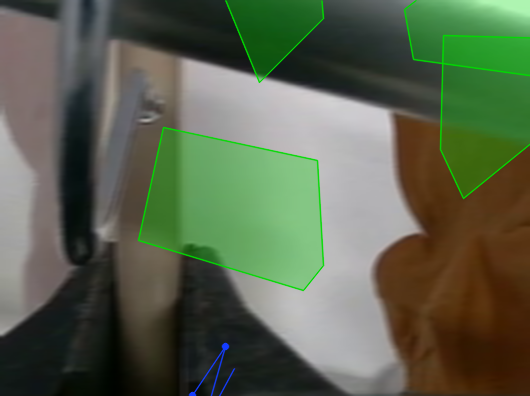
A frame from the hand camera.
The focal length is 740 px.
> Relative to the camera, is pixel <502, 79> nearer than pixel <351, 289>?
yep
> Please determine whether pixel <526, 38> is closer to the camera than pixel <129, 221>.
yep
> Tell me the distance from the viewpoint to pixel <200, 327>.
about 10.0 cm
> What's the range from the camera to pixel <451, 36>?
about 8.6 cm
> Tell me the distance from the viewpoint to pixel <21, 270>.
about 47.1 cm
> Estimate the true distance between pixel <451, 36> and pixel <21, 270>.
about 43.0 cm
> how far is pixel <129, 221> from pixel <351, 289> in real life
about 43.2 cm
